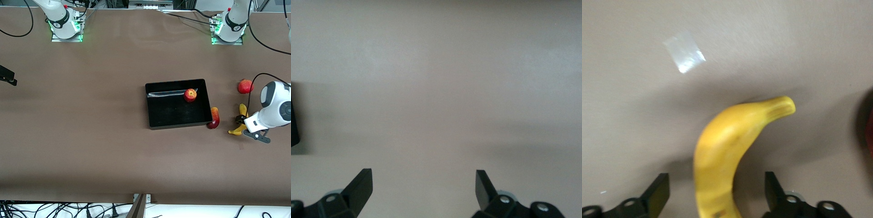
Give the lateral move that would center the gripper on the banana at (x=727, y=145). Answer in millimeters.
9 mm to the right
